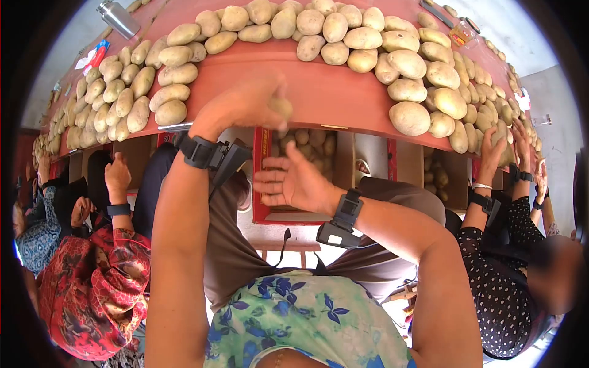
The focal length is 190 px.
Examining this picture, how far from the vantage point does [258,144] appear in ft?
1.61

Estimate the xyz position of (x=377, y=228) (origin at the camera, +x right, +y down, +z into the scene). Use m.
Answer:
(0.118, 0.051, 0.275)

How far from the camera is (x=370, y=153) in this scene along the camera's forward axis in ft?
2.42

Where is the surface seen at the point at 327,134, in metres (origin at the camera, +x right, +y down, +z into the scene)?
(0.094, -0.221, 0.647)

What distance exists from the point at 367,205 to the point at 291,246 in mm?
488

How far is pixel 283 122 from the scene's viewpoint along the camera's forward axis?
0.28 meters

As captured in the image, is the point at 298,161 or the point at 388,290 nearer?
the point at 298,161

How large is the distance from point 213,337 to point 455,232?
1.554 feet

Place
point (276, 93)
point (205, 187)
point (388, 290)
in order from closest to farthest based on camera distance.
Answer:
point (205, 187) < point (276, 93) < point (388, 290)

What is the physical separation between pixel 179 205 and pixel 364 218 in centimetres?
26.7

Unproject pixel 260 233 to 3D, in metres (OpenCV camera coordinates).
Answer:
(-0.164, 0.148, 0.730)

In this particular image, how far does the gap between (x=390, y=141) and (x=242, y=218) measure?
2.272 ft

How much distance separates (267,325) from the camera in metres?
0.20

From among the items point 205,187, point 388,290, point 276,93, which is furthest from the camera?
point 388,290

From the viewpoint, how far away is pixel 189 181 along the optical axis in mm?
207

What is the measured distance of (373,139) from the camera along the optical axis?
72.8 centimetres

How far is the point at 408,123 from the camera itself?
0.28 metres

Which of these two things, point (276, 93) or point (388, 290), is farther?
point (388, 290)

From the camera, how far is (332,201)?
30.0 centimetres

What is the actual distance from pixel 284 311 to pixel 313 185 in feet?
0.63

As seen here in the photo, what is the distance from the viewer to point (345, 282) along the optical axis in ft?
0.89

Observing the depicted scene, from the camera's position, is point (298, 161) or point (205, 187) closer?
point (205, 187)

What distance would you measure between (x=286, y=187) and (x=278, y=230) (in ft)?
1.40
